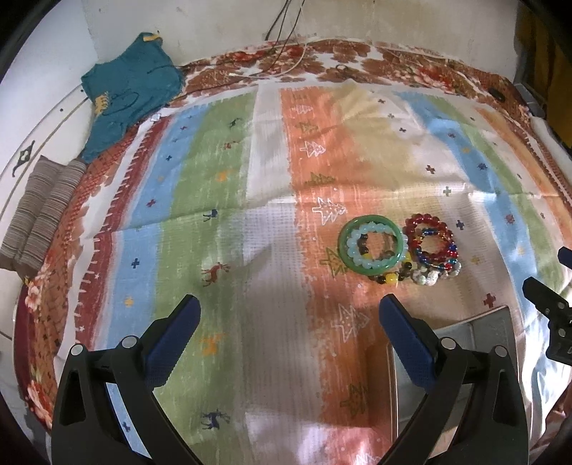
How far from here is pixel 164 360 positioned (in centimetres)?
6.7

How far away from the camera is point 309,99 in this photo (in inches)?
16.76

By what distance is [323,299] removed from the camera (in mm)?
214

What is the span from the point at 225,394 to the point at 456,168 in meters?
0.469

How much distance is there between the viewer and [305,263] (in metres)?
0.237

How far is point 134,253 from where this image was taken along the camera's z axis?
0.857 feet

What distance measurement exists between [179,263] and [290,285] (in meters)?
0.141

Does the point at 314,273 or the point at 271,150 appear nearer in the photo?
the point at 314,273

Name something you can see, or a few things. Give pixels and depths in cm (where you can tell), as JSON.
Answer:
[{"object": "red bead bracelet", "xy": [434, 224]}, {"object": "white bead bracelet", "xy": [429, 277]}, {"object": "green bangle", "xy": [368, 267]}, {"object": "teal garment", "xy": [128, 89], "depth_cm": 47.4}, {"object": "pale blue bead bracelet", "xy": [352, 247]}, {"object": "folded striped cloth", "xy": [39, 211]}]

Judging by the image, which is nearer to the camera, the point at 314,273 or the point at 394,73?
the point at 314,273

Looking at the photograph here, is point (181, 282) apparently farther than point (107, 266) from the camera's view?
No

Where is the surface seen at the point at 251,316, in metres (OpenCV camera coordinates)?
(-0.039, 0.080, 0.207)

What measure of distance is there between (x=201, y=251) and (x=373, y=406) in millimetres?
253

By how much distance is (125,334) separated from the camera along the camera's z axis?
19.8cm

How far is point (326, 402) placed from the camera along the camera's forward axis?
156 mm

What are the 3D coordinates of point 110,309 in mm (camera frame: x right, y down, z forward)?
(-249, 102, 216)

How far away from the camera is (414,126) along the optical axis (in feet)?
1.195

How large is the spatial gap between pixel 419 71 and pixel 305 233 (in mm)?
801
